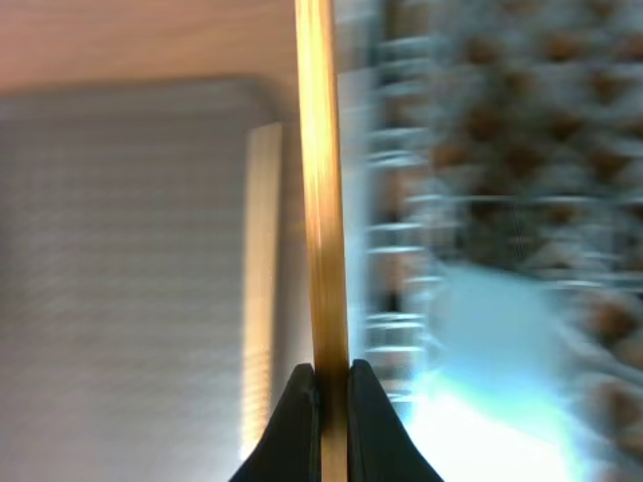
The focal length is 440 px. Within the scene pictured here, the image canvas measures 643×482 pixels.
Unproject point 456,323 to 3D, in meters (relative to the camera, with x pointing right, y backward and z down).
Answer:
(0.091, -0.289, 0.055)

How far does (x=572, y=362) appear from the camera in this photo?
0.275 meters

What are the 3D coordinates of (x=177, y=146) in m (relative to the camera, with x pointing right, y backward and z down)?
(-0.113, -0.344, -0.074)

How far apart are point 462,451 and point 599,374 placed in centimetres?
10.2

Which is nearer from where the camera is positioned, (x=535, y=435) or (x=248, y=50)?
(x=535, y=435)

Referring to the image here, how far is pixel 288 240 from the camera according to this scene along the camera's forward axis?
0.319 meters

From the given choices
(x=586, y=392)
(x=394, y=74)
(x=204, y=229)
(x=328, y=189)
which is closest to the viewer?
(x=328, y=189)

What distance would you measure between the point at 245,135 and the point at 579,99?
0.239 meters

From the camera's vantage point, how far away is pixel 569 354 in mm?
276

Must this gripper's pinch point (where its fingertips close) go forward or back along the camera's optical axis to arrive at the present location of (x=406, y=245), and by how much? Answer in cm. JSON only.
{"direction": "forward", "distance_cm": 20.4}

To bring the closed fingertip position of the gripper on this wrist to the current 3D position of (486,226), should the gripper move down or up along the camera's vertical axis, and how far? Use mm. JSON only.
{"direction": "up", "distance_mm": 44}

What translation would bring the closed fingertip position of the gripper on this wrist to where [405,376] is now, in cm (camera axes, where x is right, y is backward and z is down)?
(5.3, -19.7, 5.7)

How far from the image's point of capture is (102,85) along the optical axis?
14.19 inches

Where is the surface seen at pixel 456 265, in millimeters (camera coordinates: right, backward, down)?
(91, -292, 17)

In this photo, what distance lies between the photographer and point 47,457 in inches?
13.37

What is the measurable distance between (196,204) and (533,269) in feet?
0.812

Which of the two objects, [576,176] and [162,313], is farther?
[162,313]

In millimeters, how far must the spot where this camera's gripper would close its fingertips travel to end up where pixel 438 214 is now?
223

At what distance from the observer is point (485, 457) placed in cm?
28.1

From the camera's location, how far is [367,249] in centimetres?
30.4

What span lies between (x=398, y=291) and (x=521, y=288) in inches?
3.21

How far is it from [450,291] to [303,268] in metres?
0.104

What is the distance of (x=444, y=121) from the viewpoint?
30.2 centimetres

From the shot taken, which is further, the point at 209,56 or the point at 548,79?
the point at 209,56

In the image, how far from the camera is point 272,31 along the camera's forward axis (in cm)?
34.4

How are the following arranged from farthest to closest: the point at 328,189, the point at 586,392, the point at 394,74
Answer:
the point at 394,74 → the point at 586,392 → the point at 328,189

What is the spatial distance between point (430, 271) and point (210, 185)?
0.176 m
